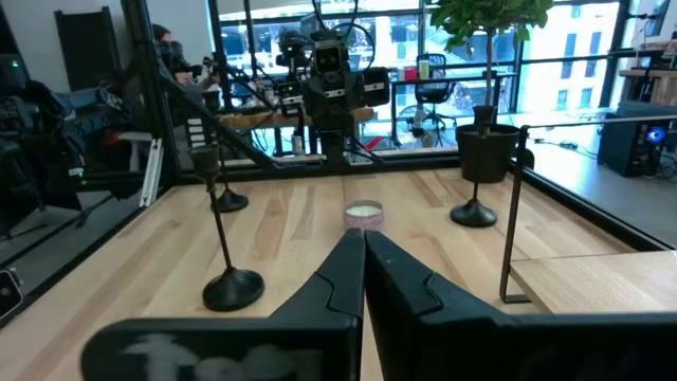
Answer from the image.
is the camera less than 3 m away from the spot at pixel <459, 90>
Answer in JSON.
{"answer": false}
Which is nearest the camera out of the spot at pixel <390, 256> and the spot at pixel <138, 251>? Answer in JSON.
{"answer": "spot at pixel <390, 256>"}
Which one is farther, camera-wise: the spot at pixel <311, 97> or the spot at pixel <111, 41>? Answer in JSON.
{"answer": "spot at pixel <111, 41>"}
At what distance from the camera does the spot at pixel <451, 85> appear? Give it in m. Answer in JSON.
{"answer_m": 4.607}
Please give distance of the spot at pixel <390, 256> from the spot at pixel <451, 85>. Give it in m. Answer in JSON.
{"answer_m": 4.977}
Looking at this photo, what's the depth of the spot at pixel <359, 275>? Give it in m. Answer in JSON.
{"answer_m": 0.074}
